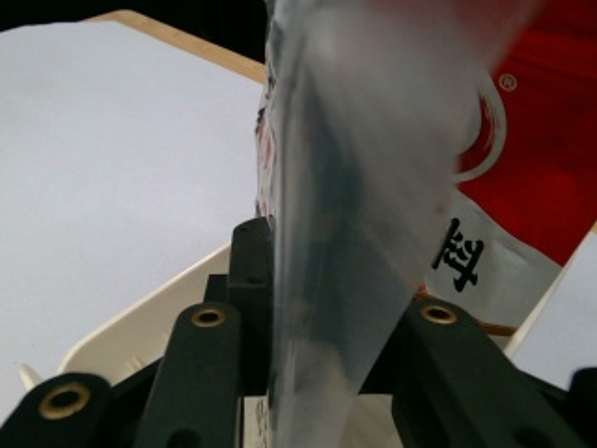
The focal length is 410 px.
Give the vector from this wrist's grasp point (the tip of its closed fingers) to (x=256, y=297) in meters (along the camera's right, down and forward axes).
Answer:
(-0.007, 0.008, -0.033)

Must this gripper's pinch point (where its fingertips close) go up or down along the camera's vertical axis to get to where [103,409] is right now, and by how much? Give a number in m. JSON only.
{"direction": "down", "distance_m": 0.019}

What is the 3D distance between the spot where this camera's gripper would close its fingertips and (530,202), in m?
0.084

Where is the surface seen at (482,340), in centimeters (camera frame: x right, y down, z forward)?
(3.0, 1.9, 6.9)

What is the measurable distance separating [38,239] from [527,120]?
0.312 meters

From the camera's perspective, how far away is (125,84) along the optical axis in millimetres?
459

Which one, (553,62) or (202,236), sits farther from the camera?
(202,236)

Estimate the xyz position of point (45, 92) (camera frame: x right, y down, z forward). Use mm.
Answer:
(-285, -148, 431)

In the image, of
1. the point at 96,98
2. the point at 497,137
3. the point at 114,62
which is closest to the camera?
the point at 497,137

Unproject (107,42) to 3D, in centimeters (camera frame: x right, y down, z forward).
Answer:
(-26.4, -25.1, 53.5)

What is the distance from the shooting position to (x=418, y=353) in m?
0.069

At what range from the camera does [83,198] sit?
323 mm

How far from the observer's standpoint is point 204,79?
48.5cm

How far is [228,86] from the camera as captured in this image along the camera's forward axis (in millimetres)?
475

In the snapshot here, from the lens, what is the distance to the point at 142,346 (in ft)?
0.707

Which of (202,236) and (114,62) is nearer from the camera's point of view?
(202,236)

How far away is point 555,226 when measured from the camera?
13.6cm

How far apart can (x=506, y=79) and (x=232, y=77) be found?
16.35 inches

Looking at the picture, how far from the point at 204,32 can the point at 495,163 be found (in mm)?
1622

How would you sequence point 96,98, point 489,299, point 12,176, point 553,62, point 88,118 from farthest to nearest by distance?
1. point 96,98
2. point 88,118
3. point 12,176
4. point 489,299
5. point 553,62

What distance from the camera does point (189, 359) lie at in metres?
0.061

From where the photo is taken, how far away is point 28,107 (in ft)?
1.334

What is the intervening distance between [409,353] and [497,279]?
10.4 centimetres

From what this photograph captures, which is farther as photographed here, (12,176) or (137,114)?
(137,114)

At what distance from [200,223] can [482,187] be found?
0.712 feet

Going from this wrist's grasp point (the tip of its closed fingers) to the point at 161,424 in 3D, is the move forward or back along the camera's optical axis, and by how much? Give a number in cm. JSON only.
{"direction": "back", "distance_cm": 6.4}

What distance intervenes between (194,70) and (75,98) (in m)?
0.146
